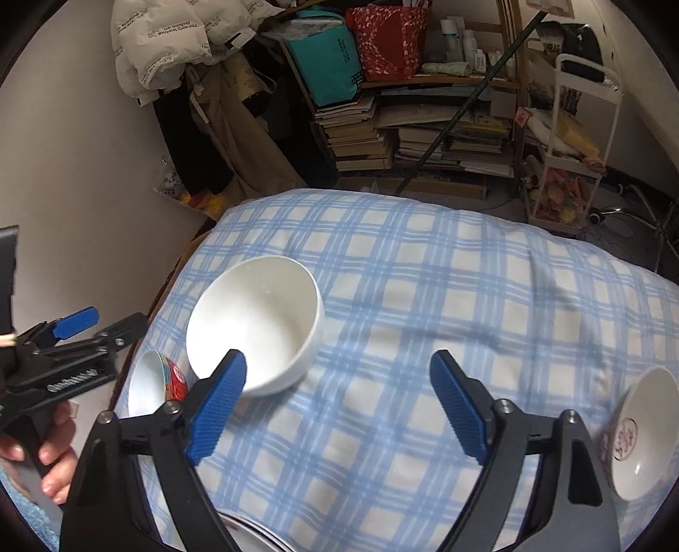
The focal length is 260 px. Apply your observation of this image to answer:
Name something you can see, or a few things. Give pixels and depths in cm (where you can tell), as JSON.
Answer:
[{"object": "white trolley", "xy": [571, 163]}, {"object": "small bowl", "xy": [157, 382], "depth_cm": 25.2}, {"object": "large white bowl", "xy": [255, 331], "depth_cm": 26.6}]

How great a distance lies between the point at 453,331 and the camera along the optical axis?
0.678ft

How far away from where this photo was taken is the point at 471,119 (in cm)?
62.0

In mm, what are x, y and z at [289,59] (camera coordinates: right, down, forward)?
(-148, -672, 572)

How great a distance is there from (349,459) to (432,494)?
0.075 meters

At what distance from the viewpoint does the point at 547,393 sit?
0.494 ft

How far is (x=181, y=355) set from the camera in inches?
11.31

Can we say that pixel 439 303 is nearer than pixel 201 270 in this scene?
Yes

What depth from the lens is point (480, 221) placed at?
10.72 inches

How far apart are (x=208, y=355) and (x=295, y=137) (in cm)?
94.5

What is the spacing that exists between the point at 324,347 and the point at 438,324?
106 millimetres

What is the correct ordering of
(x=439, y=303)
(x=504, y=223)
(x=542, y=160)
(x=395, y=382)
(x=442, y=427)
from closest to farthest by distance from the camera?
(x=442, y=427) < (x=395, y=382) < (x=439, y=303) < (x=504, y=223) < (x=542, y=160)

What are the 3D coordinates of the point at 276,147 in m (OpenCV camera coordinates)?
(-0.223, -0.479, 0.830)

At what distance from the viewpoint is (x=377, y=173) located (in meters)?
0.897

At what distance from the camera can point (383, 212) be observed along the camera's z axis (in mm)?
314

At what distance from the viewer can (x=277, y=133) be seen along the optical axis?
0.867 m

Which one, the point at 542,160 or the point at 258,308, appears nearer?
the point at 258,308

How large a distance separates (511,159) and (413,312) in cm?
80.0
